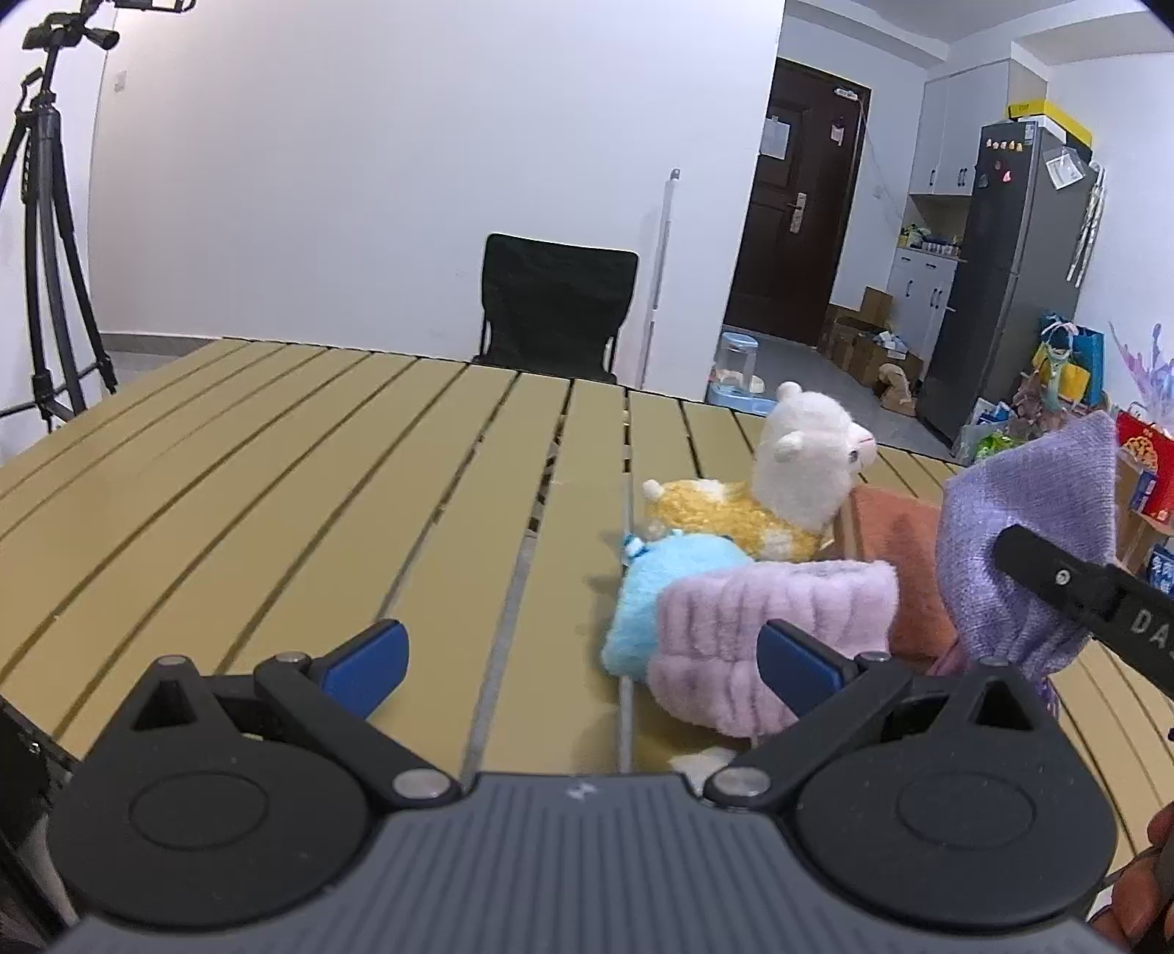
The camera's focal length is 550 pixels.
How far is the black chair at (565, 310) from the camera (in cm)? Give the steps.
Real span ≈ 34.0 cm
Edge pixels: (480, 299), (625, 318)
Span in pixels = √((625 - 480)² + (318 - 299)²) = 146 px
Distance from the camera = focal length · real span / span in pixels = 550 · 34.0 / 146 = 128.1 cm
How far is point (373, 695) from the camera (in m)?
0.115
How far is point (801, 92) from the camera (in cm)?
292.4
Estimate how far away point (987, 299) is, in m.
2.034
